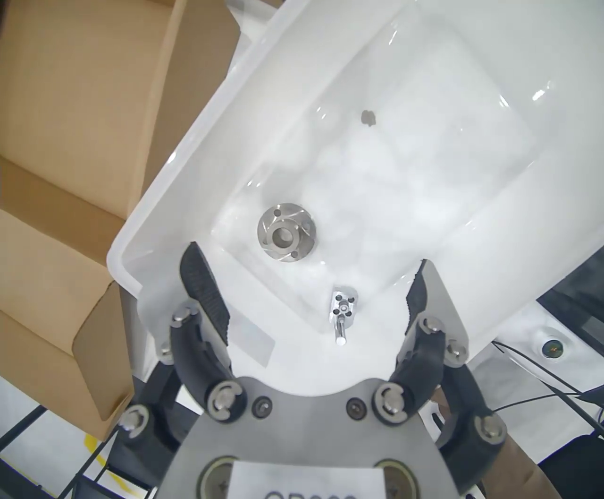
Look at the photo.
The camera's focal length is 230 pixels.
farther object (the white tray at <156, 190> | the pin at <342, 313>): pin
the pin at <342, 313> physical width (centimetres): 2.6
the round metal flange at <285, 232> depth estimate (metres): 0.206
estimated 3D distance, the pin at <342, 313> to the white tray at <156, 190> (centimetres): 19.3
